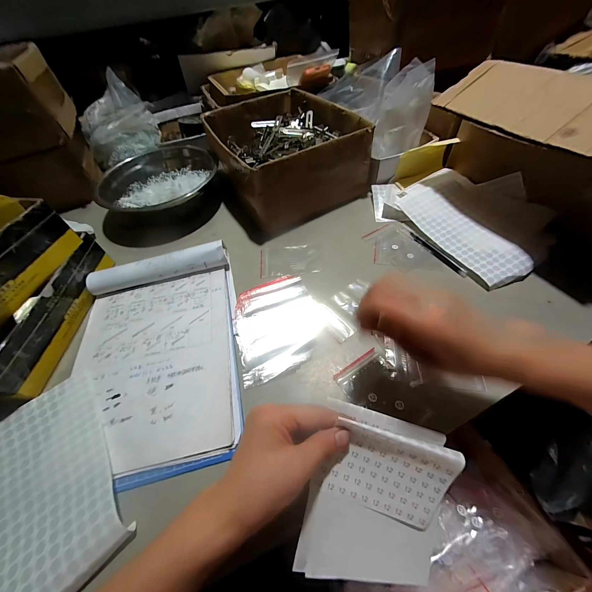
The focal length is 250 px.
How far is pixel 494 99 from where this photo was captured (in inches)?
14.58

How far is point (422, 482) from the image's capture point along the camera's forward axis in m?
0.246

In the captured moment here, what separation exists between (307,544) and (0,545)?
28.2 centimetres

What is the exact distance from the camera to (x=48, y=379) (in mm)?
340

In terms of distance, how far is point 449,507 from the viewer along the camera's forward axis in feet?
1.011

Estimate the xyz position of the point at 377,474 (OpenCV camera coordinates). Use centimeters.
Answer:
(8.0, 17.4, 24.9)

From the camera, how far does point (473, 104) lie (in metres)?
0.381

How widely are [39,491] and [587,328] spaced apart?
64.7cm

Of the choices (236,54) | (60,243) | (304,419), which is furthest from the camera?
(236,54)

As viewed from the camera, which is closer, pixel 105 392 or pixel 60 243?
pixel 105 392

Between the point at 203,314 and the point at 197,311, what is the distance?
12 mm

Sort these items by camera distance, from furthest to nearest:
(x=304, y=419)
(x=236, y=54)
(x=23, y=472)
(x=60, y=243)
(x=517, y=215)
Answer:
(x=236, y=54) → (x=517, y=215) → (x=60, y=243) → (x=23, y=472) → (x=304, y=419)

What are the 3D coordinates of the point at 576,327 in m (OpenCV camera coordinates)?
(0.354, 0.040, 0.322)

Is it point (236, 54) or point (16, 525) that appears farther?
point (236, 54)

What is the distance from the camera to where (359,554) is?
0.240m

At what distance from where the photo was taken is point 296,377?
0.321 meters

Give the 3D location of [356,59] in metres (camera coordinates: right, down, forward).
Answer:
(0.155, -0.605, 0.651)

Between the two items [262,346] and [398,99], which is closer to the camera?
[262,346]

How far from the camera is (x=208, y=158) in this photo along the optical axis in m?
0.549

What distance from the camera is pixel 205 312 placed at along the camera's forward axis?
38.1cm

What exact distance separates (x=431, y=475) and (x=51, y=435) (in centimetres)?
41.0

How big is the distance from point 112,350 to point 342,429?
12.75 inches

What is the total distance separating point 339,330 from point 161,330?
0.839 ft
